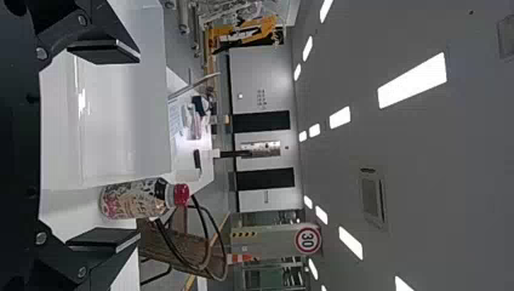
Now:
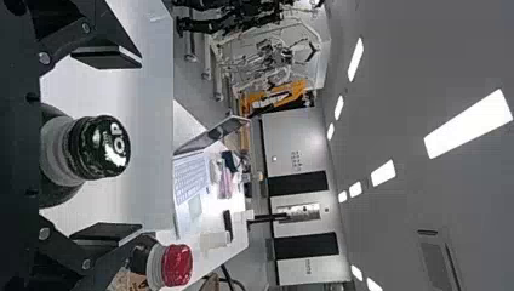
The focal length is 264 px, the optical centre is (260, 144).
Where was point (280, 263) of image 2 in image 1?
[241, 194]
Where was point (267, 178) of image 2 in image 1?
[232, 115]
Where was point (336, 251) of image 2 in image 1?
[292, 184]
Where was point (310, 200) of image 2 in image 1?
[273, 138]
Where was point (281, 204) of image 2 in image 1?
[245, 140]
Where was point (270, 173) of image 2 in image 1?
[236, 110]
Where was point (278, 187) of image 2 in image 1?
[242, 124]
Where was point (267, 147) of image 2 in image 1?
[233, 84]
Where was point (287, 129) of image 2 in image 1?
[255, 67]
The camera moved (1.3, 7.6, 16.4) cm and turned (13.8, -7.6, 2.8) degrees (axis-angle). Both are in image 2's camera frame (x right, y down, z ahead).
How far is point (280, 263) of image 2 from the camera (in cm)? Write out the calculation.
In image 1: (241, 194)
Lens distortion: small
Corrected for the turn = (241, 194) rotated by (-13.8, 7.6, -2.8) degrees = (280, 265)
Shift in y = 265 - 263 = 2 px, too small to triangulate
Estimated depth: about 741.9 cm
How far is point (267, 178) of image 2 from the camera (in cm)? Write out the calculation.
In image 1: (232, 115)
Lens distortion: small
Corrected for the turn = (232, 115) rotated by (-13.8, 7.6, -2.8) degrees = (267, 180)
Shift in y = 180 - 178 = 2 px, too small to triangulate
Estimated depth: about 776.4 cm
